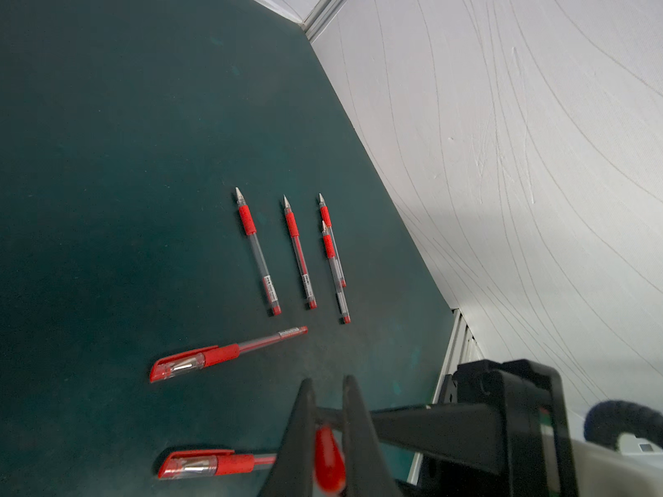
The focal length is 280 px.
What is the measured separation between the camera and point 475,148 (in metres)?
0.565

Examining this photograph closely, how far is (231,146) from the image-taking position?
12.69 inches

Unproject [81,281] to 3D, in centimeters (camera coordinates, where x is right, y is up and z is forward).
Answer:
(-16.4, -2.0, 17.9)

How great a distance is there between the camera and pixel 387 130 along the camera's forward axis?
645mm

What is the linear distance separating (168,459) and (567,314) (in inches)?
26.96

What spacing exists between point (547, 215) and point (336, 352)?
0.484 meters

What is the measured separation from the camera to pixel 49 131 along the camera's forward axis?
19.3 centimetres

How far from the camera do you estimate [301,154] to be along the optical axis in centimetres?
42.5

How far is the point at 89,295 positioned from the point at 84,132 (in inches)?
4.86

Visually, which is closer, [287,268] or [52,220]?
[52,220]

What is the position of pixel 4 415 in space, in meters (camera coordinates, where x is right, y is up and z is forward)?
(-0.165, -0.079, 0.138)

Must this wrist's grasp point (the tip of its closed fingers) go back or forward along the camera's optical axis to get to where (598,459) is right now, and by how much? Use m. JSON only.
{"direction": "forward", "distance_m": 0.023}

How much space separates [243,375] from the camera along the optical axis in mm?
237

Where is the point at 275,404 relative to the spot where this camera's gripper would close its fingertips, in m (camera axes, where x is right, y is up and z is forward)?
(-0.047, -0.081, 0.152)

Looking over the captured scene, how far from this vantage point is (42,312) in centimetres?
16.1

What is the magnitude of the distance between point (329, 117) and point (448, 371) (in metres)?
0.503

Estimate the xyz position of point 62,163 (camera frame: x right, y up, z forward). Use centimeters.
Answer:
(-19.3, 5.7, 19.2)

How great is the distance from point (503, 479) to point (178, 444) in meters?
0.189

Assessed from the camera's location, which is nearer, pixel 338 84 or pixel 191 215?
pixel 191 215

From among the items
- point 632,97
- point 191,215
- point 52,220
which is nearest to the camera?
point 52,220

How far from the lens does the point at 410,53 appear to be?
1.903 feet

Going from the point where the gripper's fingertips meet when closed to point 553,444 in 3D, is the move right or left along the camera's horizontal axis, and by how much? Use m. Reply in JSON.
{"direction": "right", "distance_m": 0.095}

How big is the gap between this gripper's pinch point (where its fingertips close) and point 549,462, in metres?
0.099

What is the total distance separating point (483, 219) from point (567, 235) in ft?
0.462

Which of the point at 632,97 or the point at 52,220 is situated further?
the point at 632,97

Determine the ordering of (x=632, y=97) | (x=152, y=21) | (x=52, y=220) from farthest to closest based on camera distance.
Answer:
1. (x=632, y=97)
2. (x=152, y=21)
3. (x=52, y=220)

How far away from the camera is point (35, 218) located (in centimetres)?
17.2
